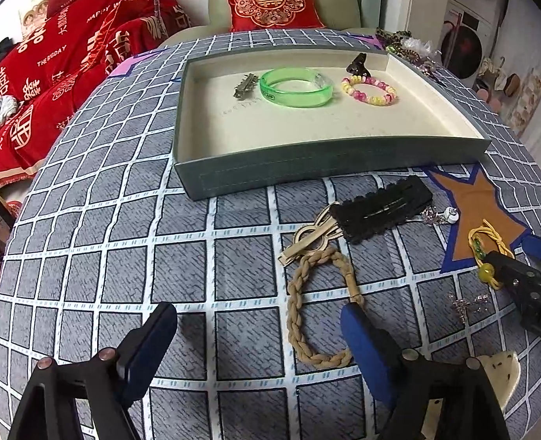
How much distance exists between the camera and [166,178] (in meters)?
0.172

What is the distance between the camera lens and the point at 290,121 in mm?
201

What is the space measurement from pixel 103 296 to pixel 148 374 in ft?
0.272

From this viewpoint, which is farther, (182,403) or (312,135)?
(312,135)

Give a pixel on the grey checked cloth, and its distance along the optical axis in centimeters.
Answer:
(107, 254), 13.8 centimeters

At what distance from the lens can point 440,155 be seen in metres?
0.166

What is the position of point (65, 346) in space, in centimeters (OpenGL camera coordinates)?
(-13.7, -8.2, -10.0)

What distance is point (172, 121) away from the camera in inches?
8.61

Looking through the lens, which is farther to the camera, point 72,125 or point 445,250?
point 72,125

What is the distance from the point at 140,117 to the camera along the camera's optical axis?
0.759 ft

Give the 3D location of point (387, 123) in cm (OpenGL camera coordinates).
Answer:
(11.5, 9.6, -20.5)

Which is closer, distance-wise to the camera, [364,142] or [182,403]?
[182,403]

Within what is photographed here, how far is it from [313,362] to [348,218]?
8.4 centimetres

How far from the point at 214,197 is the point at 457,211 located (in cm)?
18.0

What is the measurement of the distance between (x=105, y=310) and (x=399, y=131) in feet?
0.920

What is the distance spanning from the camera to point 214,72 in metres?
0.263

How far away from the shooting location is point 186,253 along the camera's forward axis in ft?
0.452

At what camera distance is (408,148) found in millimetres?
153
